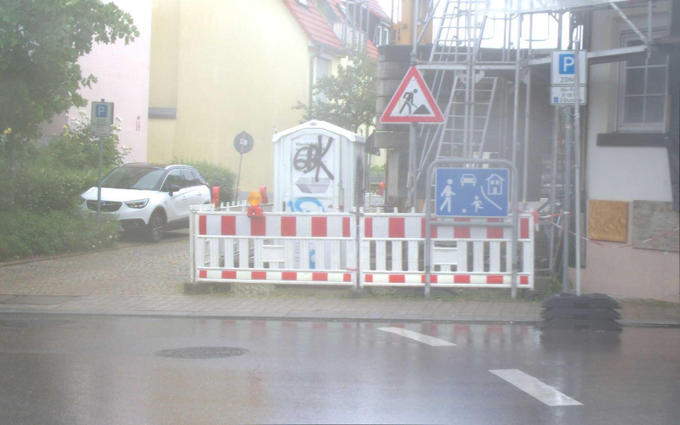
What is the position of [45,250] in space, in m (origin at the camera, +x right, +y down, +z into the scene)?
(-5.02, 0.72, 20.84)

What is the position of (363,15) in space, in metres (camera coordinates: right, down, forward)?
(0.98, -7.19, 45.55)

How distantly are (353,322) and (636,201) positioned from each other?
4.18 m

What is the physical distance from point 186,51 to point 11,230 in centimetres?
2357

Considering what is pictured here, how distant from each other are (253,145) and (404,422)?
27.0 metres

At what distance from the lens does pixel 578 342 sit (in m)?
12.2

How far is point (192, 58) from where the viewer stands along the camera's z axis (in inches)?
1643

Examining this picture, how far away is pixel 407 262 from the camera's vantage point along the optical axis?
18716 millimetres

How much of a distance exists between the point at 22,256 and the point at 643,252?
10340mm

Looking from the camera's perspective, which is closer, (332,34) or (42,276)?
(42,276)

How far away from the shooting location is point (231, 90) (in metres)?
41.4

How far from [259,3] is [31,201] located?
63.1 feet

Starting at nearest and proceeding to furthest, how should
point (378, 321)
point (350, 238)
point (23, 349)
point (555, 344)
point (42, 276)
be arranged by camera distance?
point (23, 349), point (555, 344), point (378, 321), point (350, 238), point (42, 276)

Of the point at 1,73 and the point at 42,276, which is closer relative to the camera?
the point at 42,276

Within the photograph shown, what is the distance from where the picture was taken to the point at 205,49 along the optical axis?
41.6 m

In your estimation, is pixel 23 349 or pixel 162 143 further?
pixel 162 143

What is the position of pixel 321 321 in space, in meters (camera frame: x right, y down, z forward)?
(-0.18, 1.24, 13.43)

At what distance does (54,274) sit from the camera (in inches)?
720

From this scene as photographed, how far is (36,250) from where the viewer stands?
20.3 m

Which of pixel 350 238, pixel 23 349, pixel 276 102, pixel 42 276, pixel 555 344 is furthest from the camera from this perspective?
pixel 276 102

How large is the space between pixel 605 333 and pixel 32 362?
18.7 feet

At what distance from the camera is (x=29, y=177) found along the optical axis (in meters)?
23.2

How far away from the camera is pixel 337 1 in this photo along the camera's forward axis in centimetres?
4827
